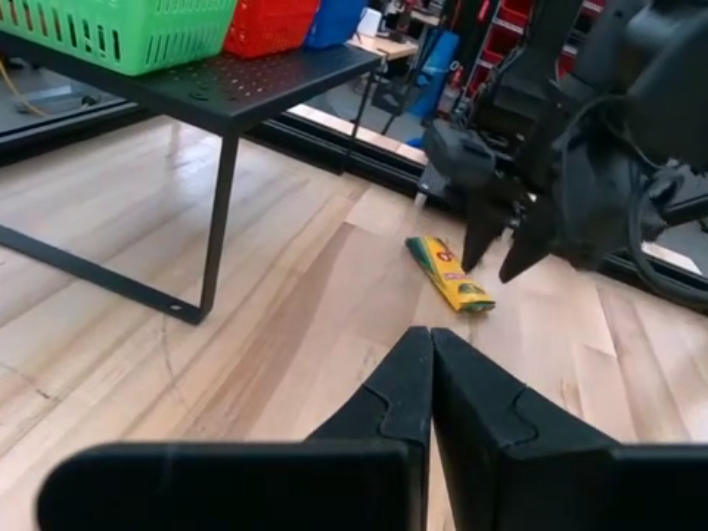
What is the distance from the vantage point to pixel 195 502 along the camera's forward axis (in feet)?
0.118

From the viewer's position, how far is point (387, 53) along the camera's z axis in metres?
1.726

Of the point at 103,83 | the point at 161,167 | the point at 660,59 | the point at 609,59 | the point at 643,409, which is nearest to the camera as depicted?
the point at 660,59

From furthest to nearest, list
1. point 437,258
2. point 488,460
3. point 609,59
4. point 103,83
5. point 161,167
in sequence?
point 161,167 > point 437,258 > point 609,59 > point 103,83 > point 488,460

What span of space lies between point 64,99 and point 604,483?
114.12 inches

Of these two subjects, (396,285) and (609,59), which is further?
(396,285)

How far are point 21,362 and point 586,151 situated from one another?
0.330m

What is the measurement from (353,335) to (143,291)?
140mm

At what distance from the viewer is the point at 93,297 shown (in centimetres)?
30.2

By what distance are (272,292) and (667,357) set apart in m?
0.370

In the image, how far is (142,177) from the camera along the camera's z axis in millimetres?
436

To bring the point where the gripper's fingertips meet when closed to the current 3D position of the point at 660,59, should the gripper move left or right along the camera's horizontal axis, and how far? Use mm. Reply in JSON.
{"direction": "right", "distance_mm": 117}

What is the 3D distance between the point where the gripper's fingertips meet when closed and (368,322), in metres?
0.246

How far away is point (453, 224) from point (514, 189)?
0.729 ft

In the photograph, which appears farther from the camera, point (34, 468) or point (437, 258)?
point (437, 258)

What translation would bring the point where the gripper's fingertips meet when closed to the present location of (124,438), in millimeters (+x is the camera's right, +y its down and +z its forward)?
(-126, 62, 124)

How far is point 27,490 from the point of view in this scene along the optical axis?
0.669ft

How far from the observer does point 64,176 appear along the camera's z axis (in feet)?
1.323

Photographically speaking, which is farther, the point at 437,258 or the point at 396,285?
the point at 437,258

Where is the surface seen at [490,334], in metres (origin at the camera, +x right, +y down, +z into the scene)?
(0.112, 0.056, 0.383)

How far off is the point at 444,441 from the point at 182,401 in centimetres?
20.6

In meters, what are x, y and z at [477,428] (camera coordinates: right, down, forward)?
(0.017, 0.023, 0.066)

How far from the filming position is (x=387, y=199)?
539 millimetres

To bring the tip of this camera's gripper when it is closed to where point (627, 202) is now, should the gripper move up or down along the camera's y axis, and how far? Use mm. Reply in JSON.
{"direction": "up", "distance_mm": 56}

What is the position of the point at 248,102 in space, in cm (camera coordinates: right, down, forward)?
(-5.5, -8.6, 25.6)

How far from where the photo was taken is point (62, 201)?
374 mm

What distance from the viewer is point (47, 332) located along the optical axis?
0.272 metres
